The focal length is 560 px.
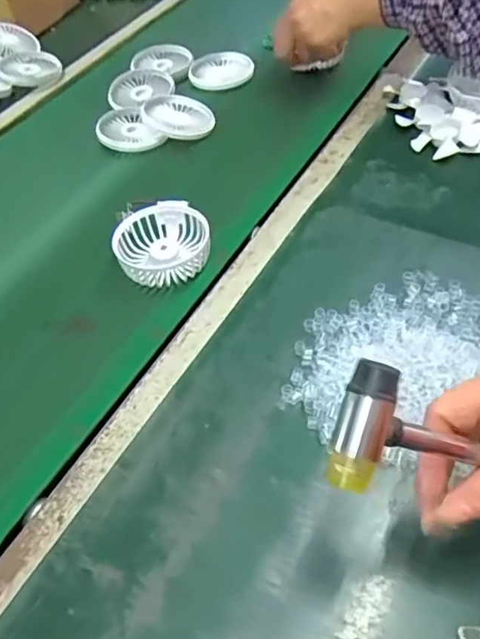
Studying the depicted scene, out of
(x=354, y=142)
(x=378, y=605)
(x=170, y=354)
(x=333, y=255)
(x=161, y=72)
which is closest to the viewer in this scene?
(x=378, y=605)

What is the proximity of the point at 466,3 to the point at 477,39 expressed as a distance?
0.126 feet

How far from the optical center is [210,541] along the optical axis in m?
0.352

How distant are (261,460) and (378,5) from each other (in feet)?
1.695

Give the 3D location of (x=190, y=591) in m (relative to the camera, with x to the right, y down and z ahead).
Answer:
(-0.030, 0.164, 0.332)

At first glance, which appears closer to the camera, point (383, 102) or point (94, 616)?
point (94, 616)

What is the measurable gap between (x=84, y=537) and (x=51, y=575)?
0.028 m

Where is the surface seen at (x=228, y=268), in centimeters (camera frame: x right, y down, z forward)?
(-1.1, -4.7, 52.4)

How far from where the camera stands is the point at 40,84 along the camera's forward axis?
793 mm

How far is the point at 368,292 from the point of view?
0.480 metres

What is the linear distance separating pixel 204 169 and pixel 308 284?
0.964 feet

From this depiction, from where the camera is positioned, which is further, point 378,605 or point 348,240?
point 348,240

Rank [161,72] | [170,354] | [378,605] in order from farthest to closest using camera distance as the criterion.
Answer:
[161,72], [170,354], [378,605]

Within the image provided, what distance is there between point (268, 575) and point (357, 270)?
27.6 cm

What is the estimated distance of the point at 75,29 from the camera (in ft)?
3.404

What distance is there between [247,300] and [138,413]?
0.456 feet

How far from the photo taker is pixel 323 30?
65.0 centimetres

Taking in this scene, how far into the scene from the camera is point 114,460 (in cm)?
39.9

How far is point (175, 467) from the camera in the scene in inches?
15.25

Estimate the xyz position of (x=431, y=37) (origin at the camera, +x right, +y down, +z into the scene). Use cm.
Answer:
(19.9, -29.2, 59.1)

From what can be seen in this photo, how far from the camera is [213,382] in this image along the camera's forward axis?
0.430 metres

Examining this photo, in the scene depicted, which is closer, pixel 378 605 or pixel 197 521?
pixel 378 605

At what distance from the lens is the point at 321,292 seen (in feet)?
1.604
